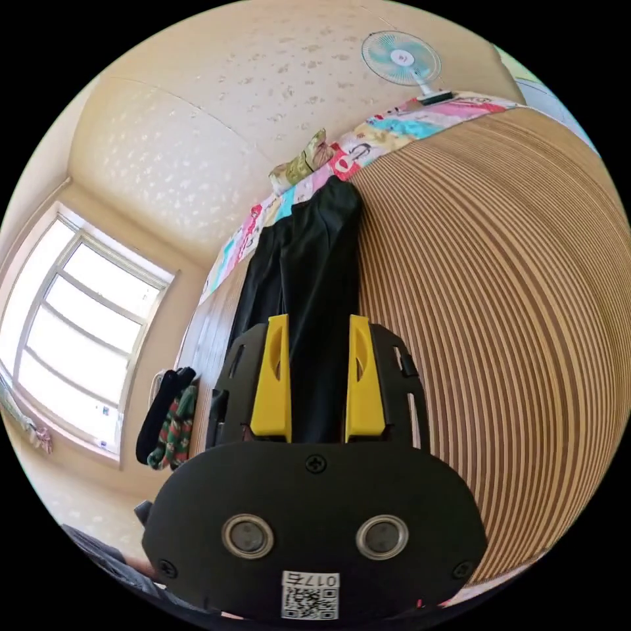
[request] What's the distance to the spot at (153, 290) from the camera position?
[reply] I'd estimate 1496 millimeters.
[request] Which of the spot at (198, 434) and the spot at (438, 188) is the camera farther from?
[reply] The spot at (198, 434) lies farther out.
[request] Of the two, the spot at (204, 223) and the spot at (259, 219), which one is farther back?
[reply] The spot at (204, 223) sits farther back.
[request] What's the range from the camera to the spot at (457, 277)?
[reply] That's 169 millimeters.
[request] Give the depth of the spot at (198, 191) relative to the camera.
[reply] About 1076 millimeters.
